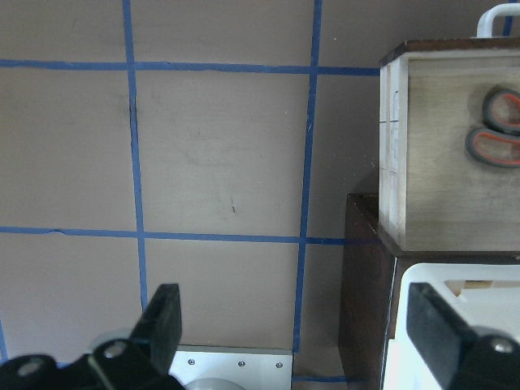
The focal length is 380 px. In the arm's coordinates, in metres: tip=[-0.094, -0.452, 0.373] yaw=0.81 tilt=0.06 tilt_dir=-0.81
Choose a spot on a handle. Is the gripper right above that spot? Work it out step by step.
Handle: at (484, 32)
Spot straight below the gripper: (281, 150)
Gap right in the image ~ 0.186 m
Gap up in the image ~ 0.128 m
Image right, in the arm's axes = (cos(yaw), sin(yaw)) = (cos(0.81), sin(0.81)) = (0.689, 0.724)
Image up, in the arm's axes = (-sin(yaw), cos(yaw)) = (-0.724, 0.689)
Move = gap right * image right + gap up * image up = 0.186 * (0.689, 0.724) + 0.128 * (-0.724, 0.689) = (0.035, 0.223) m
Goal = tip + move = (-0.094, -0.452) + (0.035, 0.223) = (-0.059, -0.229) m
Distance to move = sqrt(0.035**2 + 0.223**2) = 0.226 m
Lined up (within 0.02 m)? 0.226 >= 0.02, so no
